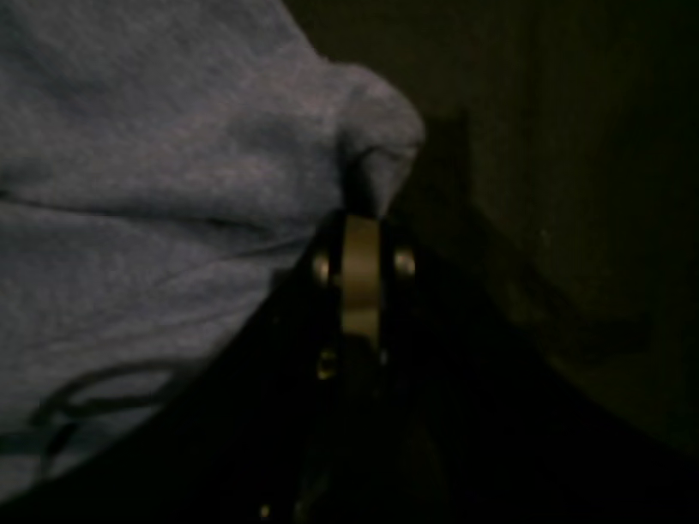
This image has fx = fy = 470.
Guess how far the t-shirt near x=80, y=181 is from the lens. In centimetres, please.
14 centimetres from the camera.
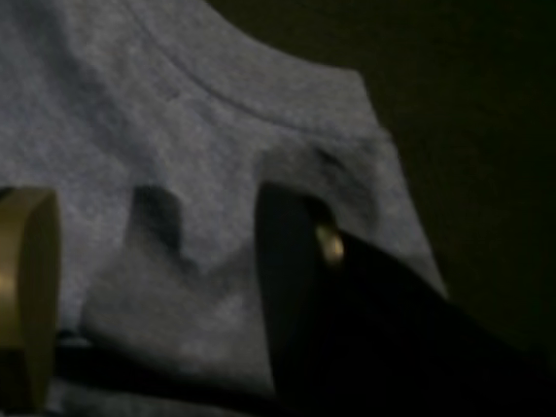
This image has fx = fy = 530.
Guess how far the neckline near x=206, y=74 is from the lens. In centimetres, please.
20 centimetres from the camera.
